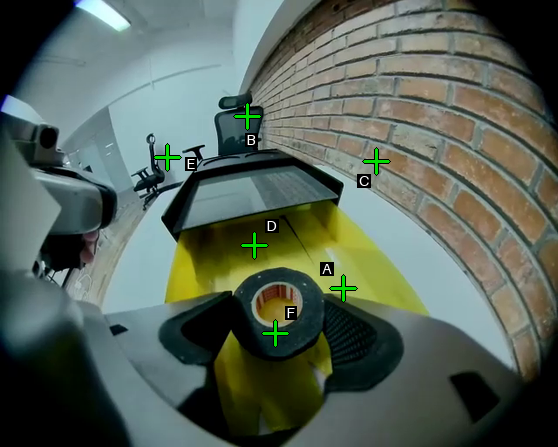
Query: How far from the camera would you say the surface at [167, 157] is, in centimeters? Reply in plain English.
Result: Its depth is about 181.0 cm.
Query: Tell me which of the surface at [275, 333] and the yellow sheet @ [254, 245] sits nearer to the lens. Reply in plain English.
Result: The surface at [275, 333] is the nearer one.
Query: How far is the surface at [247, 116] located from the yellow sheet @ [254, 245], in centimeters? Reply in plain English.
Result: Looks like 133.7 cm.
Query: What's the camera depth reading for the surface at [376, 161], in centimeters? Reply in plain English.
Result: Around 27.7 cm.
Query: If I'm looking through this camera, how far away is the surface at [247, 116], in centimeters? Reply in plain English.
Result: Depth: 97.4 cm.
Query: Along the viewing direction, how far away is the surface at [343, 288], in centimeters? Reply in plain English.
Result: Depth: 12.6 cm.
